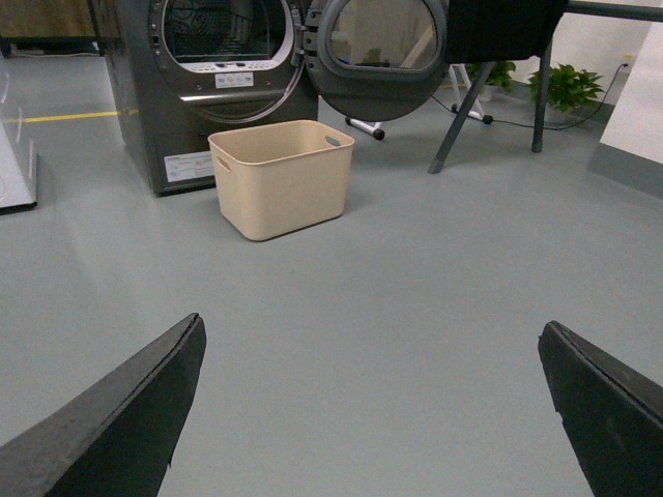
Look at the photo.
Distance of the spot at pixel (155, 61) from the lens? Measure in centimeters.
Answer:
110.8 cm.
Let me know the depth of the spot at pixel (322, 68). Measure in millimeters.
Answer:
1268 mm.
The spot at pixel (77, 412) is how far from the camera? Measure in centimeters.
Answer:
6.7 cm.
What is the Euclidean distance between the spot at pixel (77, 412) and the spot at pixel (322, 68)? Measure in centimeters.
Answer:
134.1 cm.
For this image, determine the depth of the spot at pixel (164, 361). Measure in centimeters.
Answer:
8.0 cm.
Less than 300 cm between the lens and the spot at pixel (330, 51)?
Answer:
Yes.
